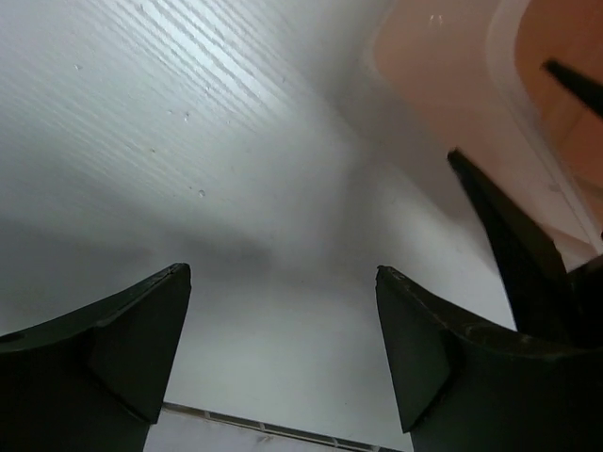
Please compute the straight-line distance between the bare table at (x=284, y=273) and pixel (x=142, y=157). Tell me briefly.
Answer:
approx 117 mm
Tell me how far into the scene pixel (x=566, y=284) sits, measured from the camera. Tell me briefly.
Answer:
Approximately 160 mm.
